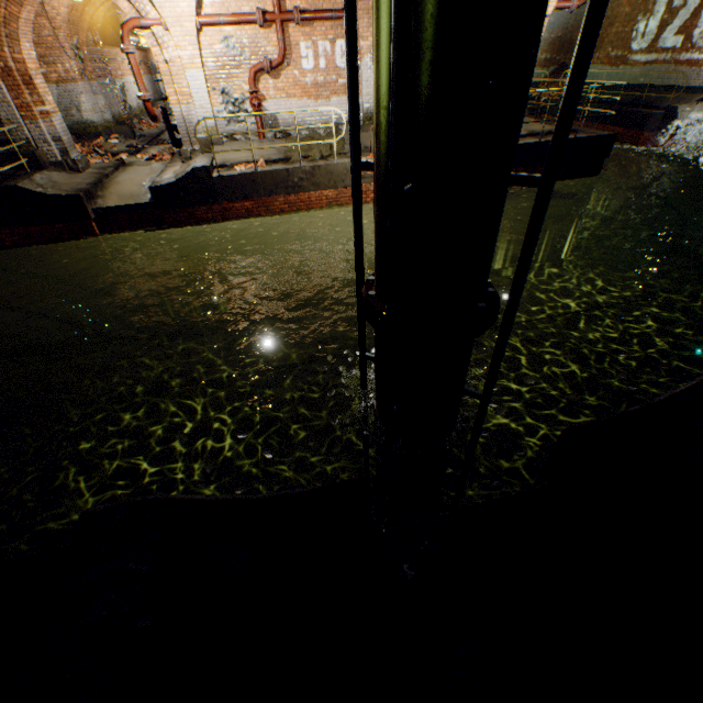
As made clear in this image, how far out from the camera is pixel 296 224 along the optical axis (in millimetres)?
10875

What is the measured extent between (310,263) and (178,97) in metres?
5.85

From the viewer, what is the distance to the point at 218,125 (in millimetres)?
10734

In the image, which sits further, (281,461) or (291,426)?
(291,426)

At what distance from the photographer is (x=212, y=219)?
10.2m

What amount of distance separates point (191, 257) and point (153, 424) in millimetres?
5051

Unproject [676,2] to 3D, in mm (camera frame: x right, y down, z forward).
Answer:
(13765, -14790, 14906)

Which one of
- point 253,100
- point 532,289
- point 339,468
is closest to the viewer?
point 339,468

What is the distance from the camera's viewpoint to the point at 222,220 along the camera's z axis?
406 inches

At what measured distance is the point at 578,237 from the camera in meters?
17.3

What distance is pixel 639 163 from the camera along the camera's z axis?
605 inches

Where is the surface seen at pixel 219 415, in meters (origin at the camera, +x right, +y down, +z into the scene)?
(-3.76, 1.83, 9.98)

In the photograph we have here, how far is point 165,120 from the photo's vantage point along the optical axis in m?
11.8

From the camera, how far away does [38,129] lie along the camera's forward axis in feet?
32.1

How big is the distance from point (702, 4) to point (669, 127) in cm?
523

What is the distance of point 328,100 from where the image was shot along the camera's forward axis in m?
11.0

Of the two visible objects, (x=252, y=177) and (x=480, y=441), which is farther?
(x=252, y=177)

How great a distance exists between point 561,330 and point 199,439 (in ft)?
39.2

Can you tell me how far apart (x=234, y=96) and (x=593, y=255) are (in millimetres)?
15795

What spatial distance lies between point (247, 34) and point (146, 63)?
62.4ft

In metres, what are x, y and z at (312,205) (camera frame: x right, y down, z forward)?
(-1.18, -4.41, 10.64)

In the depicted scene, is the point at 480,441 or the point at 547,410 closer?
the point at 480,441

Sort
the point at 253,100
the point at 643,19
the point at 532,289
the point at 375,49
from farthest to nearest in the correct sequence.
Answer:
the point at 643,19 → the point at 532,289 → the point at 253,100 → the point at 375,49
